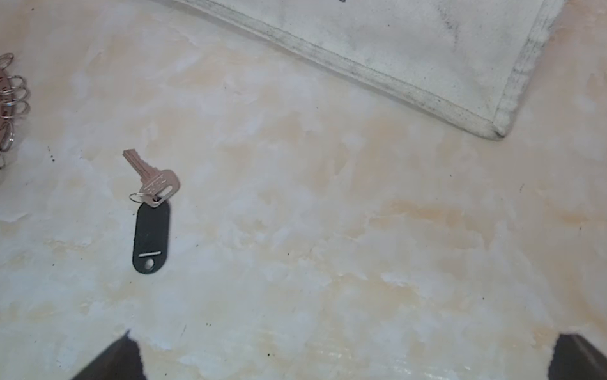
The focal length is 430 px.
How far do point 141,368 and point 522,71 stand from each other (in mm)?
277

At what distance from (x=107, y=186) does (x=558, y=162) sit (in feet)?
1.061

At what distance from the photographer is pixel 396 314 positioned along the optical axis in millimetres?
277

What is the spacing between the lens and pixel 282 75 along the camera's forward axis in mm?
339

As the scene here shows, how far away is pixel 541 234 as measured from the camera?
0.276 m

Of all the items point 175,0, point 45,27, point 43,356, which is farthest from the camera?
point 45,27

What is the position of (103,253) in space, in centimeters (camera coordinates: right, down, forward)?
(-13.3, 3.6, 31.6)

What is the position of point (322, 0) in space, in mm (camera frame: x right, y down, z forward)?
(15, -132, 300)

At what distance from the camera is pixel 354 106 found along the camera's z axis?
322 mm

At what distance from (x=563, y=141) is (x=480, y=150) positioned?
2.36 inches

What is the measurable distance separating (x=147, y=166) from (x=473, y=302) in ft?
0.794

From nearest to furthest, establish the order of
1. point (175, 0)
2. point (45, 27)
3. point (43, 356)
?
point (43, 356)
point (175, 0)
point (45, 27)

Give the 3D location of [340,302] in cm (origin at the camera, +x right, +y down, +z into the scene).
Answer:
(2.6, 6.4, 28.4)

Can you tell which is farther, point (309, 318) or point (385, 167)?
point (385, 167)

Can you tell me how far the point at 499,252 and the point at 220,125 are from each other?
0.708ft

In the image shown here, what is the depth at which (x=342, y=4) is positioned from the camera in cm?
29.3

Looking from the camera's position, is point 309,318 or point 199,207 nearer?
point 309,318

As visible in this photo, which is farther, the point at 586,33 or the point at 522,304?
the point at 586,33

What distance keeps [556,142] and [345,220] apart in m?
0.161

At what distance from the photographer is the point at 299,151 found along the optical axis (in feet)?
1.042

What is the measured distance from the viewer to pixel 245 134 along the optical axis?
328mm

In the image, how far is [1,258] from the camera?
1.069ft

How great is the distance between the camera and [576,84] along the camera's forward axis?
11.86 inches
